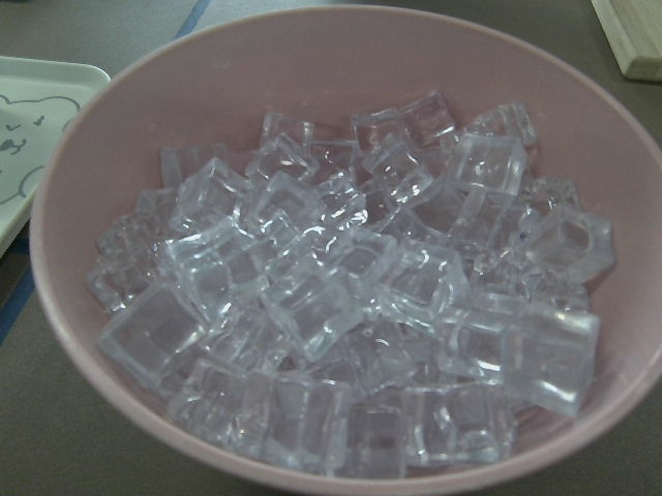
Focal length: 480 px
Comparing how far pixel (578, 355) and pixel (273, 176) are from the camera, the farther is pixel (273, 176).
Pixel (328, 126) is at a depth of 244 mm.
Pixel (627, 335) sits 142 mm from the camera.
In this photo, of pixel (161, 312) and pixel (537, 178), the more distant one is pixel (537, 178).
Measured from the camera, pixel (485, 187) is 196 mm away.
